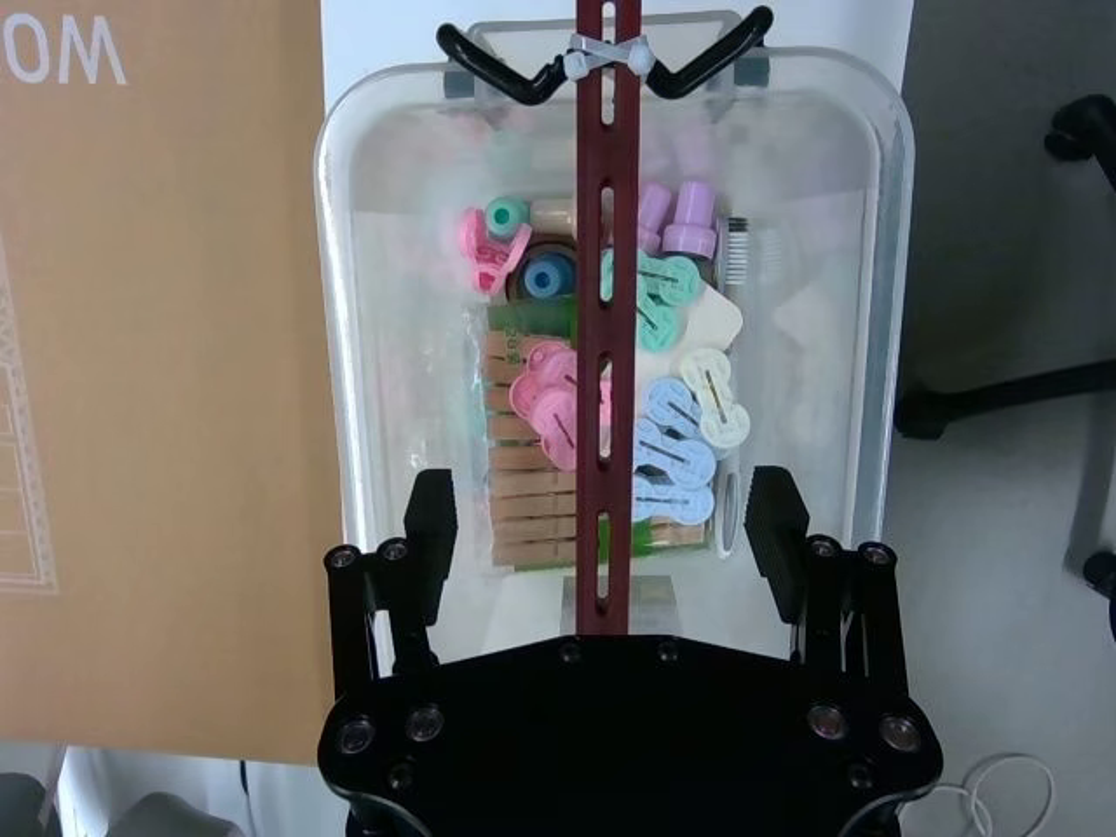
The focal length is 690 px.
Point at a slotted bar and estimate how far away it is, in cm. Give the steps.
Location: (605, 147)
Edges: (578, 349), (634, 351)
Apparent size = sqrt((634 - 578)**2 + (351 - 349)**2) = 56 px
Physical size ~ 1.7 cm
Distance from the camera = focal length * physical size / apparent size = 690 * 1.7 / 56 = 20.9 cm
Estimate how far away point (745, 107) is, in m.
0.224
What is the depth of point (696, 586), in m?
0.407
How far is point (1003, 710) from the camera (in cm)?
105.1
